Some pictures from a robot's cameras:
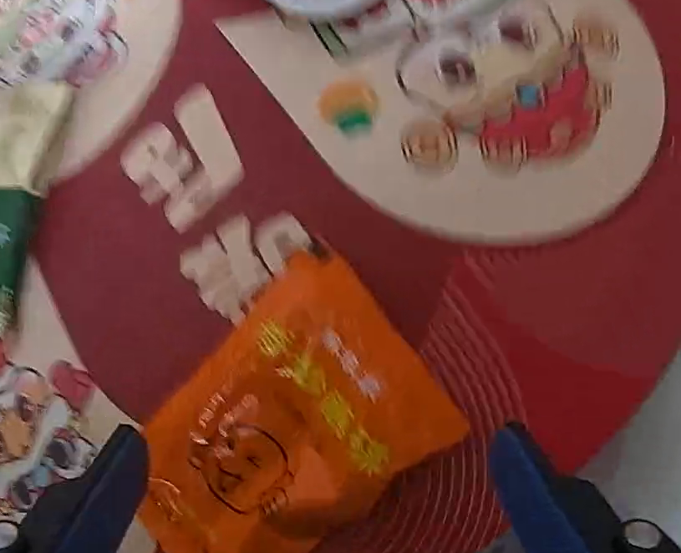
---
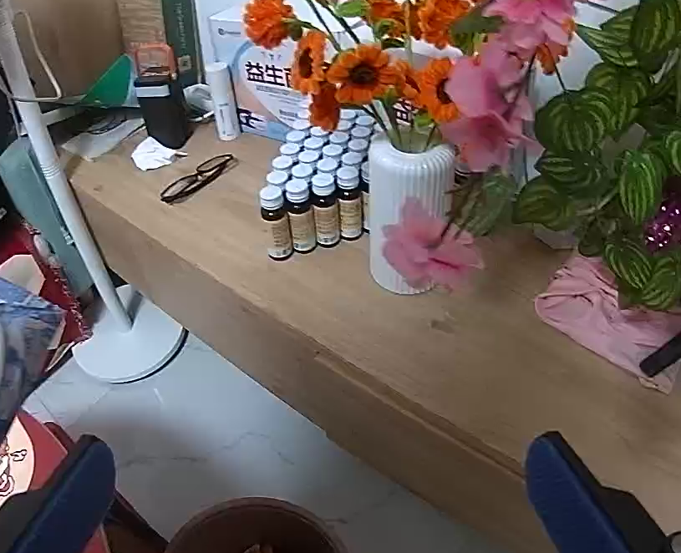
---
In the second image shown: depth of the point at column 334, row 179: 65.8 centimetres
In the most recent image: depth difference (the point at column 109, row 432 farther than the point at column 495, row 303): 36.6 centimetres
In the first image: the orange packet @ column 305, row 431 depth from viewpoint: 15.1 centimetres
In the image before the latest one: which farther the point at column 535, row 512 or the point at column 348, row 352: The point at column 348, row 352
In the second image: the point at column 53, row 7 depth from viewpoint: 89.4 centimetres
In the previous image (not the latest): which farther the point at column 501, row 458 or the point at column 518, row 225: The point at column 518, row 225
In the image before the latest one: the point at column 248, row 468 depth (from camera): 15.3 centimetres
